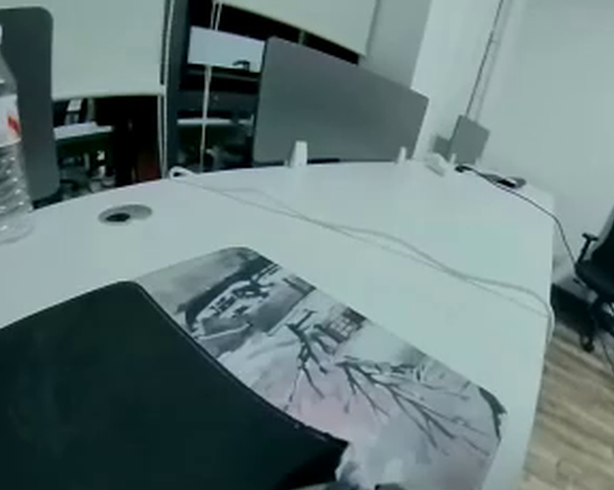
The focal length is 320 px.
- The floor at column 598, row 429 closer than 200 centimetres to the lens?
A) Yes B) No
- A) Yes
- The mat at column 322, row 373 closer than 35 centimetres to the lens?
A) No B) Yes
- B) Yes
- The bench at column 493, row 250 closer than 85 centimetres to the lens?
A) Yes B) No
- A) Yes
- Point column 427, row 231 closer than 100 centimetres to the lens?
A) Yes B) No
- A) Yes
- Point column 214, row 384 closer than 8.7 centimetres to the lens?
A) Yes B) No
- B) No
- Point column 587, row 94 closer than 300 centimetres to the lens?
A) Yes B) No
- A) Yes
